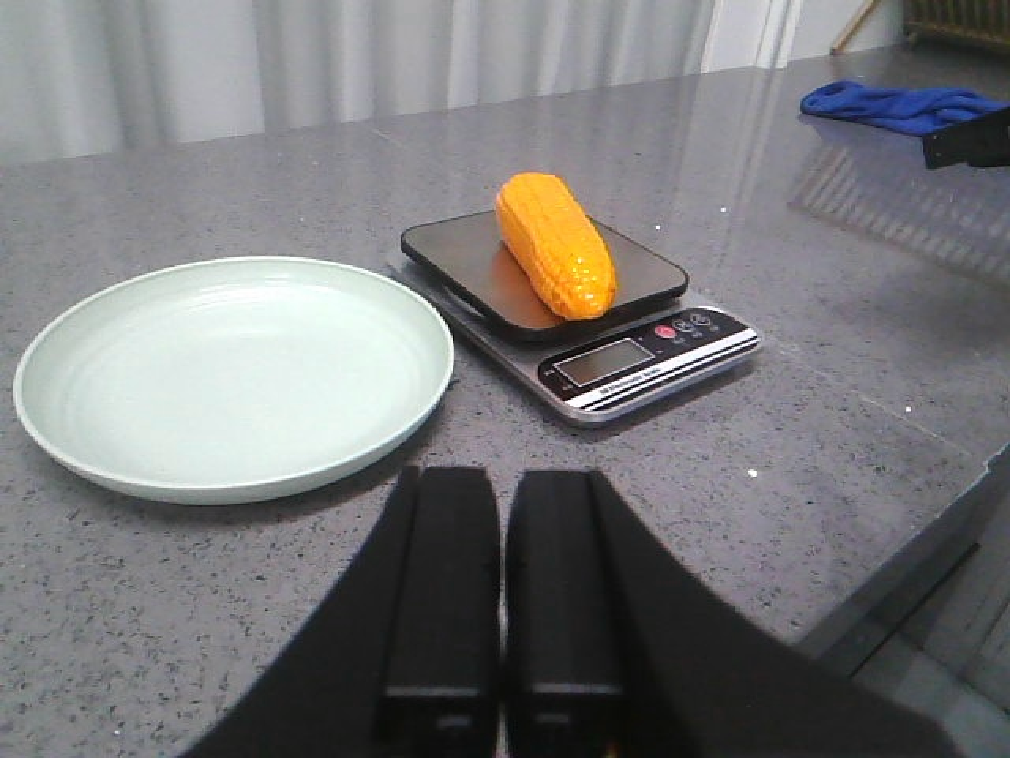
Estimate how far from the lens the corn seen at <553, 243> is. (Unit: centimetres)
Roughly 41.6 centimetres.

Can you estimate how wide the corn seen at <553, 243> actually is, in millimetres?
Approximately 47 millimetres.

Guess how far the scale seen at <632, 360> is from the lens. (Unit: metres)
0.411 metres, roughly.

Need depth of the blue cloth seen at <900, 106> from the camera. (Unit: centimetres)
94.8 centimetres.

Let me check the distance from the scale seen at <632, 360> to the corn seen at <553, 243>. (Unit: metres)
That's roughly 0.076 metres.

